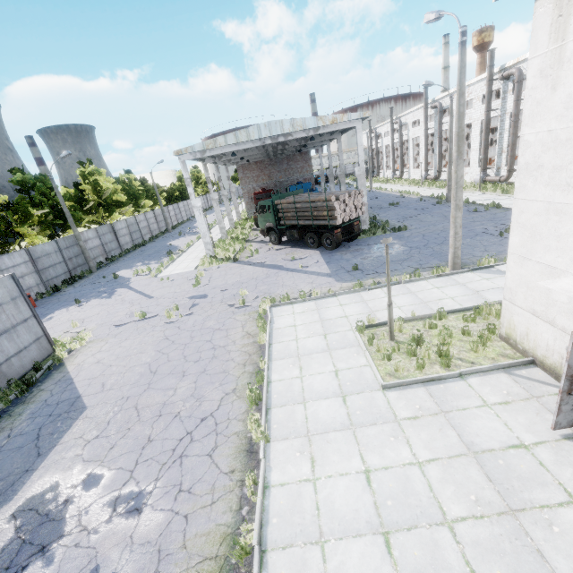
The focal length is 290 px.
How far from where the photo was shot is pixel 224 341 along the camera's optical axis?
11.0 meters

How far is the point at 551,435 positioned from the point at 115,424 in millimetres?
10095

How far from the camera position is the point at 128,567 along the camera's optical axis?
187 inches

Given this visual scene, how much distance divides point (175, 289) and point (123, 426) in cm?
1113

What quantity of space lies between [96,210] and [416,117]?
163 feet

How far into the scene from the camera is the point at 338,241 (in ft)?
62.5

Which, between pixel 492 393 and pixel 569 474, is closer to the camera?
pixel 569 474

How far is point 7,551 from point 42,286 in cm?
2294

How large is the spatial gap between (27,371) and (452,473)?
48.4ft

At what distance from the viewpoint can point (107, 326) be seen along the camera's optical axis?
14.4 m

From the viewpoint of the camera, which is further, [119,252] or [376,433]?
[119,252]

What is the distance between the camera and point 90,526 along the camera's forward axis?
5.45 meters

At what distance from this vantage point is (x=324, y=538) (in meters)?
4.61

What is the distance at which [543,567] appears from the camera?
12.7 feet

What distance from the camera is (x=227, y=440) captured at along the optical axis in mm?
6699

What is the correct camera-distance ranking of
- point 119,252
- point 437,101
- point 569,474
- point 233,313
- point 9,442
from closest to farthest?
point 569,474 < point 9,442 < point 233,313 < point 119,252 < point 437,101

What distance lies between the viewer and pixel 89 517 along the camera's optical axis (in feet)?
18.5

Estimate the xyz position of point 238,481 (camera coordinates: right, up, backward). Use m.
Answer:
(-0.96, -3.91, -5.75)

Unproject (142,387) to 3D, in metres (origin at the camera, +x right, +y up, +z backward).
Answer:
(-4.62, -3.24, -9.22)

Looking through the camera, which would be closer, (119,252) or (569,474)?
(569,474)

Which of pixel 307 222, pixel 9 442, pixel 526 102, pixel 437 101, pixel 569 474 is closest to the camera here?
pixel 569 474

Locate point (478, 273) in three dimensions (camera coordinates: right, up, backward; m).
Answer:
(8.28, 0.56, -12.36)

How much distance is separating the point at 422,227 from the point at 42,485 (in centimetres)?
2277
